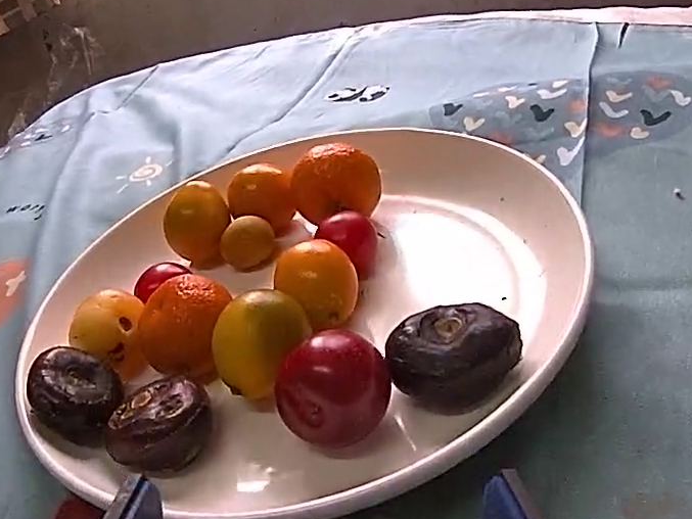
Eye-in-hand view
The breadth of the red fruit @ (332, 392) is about 3.8 cm.
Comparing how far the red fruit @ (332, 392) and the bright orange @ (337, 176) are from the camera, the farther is the bright orange.
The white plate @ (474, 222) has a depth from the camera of 29.8 cm.
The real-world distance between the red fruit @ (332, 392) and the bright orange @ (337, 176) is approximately 13.8 cm.
